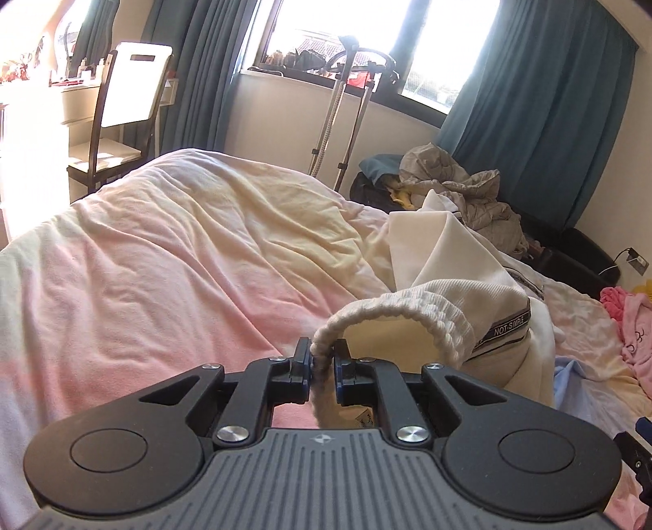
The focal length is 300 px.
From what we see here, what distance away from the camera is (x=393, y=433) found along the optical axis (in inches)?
2.39

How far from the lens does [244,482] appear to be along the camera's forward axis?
46 millimetres

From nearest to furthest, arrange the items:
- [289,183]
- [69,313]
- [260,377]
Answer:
1. [260,377]
2. [69,313]
3. [289,183]

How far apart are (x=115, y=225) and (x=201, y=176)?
17.7 cm

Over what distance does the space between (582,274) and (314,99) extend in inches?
64.55

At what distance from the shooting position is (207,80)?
1.359 metres

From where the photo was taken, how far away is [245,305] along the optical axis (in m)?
0.297

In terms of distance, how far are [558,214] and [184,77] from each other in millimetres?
2525

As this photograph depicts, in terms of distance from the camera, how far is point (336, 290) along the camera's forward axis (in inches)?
14.35

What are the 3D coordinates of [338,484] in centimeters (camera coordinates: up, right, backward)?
(-3.9, 0.3, -4.6)

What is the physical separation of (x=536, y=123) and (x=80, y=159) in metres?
2.359

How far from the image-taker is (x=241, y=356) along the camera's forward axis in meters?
0.249

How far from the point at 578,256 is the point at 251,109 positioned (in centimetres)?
219.5

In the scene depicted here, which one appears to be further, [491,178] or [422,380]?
[491,178]

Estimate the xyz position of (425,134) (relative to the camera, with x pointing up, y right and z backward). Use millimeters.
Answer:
(791, 586, -1551)

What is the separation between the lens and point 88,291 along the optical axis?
218 mm

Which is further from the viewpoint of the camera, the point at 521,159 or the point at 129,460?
the point at 521,159

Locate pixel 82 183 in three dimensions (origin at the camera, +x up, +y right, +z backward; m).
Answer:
(0.371, -0.996, -0.938)

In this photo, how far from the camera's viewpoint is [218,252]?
34.7 centimetres

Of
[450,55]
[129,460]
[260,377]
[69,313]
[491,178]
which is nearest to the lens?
[129,460]

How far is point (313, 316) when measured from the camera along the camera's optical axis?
31.7 centimetres

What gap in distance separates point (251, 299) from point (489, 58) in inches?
69.04

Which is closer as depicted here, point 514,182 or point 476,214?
point 476,214
